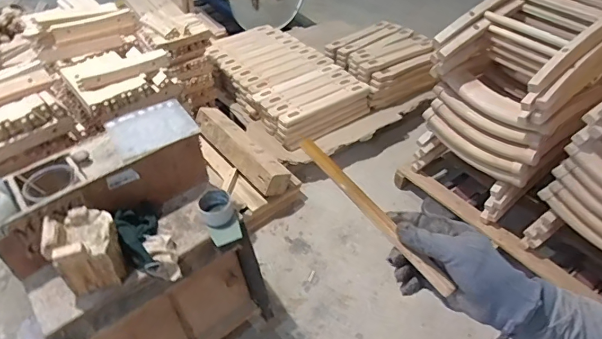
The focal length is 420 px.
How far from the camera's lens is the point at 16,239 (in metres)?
0.899

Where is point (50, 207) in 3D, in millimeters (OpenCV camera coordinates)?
(-545, 82, 916)

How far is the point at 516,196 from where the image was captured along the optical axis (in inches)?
61.81

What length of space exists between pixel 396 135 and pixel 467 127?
70.5cm

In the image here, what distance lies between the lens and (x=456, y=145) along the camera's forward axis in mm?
1601

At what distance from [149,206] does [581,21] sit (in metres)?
1.532

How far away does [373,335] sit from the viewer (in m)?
1.451

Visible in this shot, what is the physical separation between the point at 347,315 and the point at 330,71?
1243 millimetres

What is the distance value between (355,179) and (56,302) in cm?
137.1

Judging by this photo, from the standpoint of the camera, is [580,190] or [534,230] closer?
[580,190]

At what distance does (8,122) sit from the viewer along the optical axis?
100.8cm

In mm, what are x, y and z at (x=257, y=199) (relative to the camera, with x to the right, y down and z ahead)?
(-182, 126, 1776)

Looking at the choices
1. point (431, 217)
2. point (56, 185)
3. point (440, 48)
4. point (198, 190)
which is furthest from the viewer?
point (440, 48)

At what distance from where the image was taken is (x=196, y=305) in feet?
3.729

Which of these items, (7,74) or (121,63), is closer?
(7,74)

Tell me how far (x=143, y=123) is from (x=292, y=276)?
0.826 meters

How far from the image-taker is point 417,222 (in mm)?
428

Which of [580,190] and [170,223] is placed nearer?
[170,223]

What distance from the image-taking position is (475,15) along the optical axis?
147.3 cm

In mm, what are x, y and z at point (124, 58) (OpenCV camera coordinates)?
(-597, -375, 1422)

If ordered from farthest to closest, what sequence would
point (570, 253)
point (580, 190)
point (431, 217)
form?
1. point (570, 253)
2. point (580, 190)
3. point (431, 217)

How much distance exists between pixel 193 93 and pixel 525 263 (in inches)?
64.64

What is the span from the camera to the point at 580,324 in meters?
0.346
